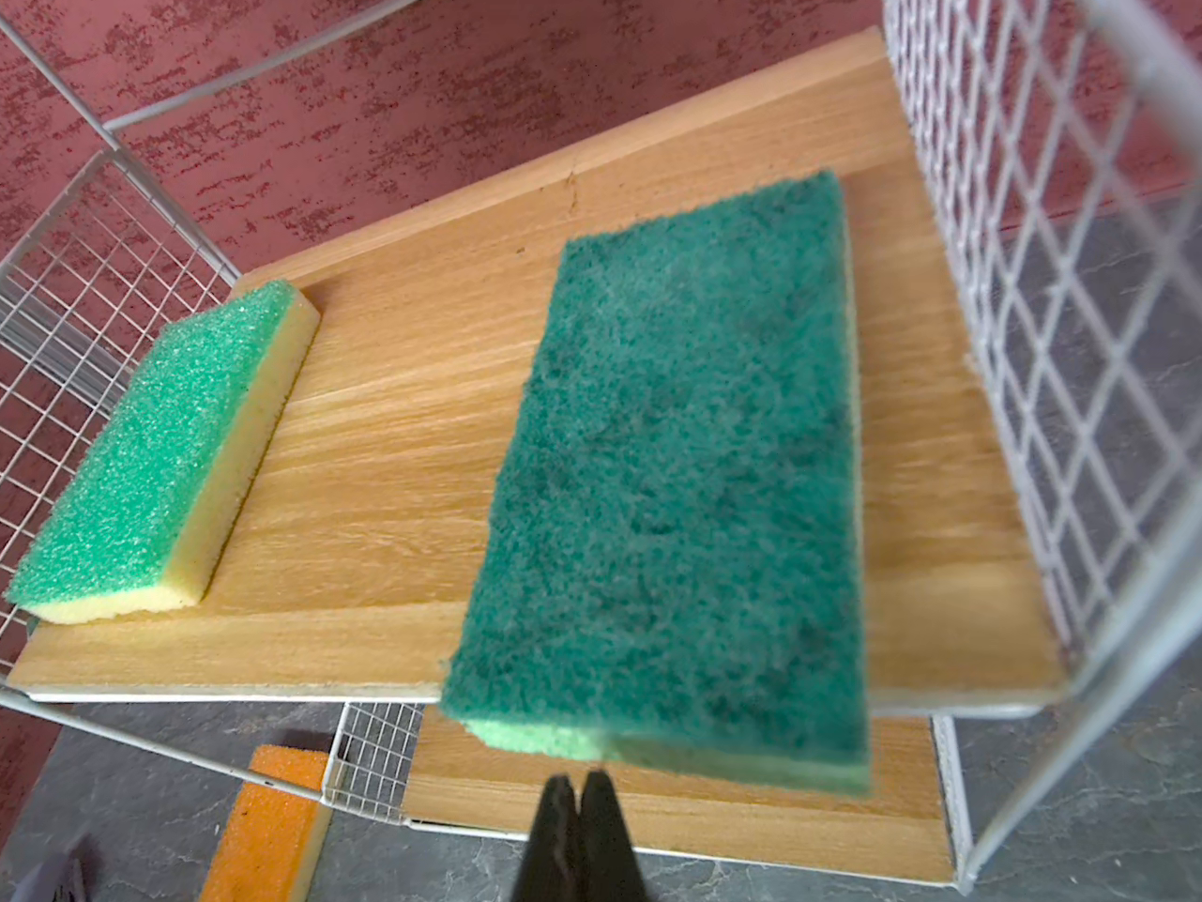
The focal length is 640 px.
> Moving straight at a fixed speed, which of the orange sponge located at [256, 886] or the dark green sponge located at [663, 636] would take the camera fewer seconds to touch?
the dark green sponge
> With x increasing rightward, is the step dx from the image centre to the orange sponge located at [256, 886] positive?
no
> Assuming the dark green sponge located at [663, 636] and the orange sponge located at [256, 886] were identical in real size, which would cover more pixels, the dark green sponge located at [663, 636] or the orange sponge located at [256, 886]?
the dark green sponge
> Would a right-to-left scan of this photo reach the dark green sponge located at [663, 636] before the orange sponge located at [256, 886]?
yes
> Which side should I shove the bottom board located at [882, 835] from, right or left, so it slides out of the frame across the more distant side edge?
right
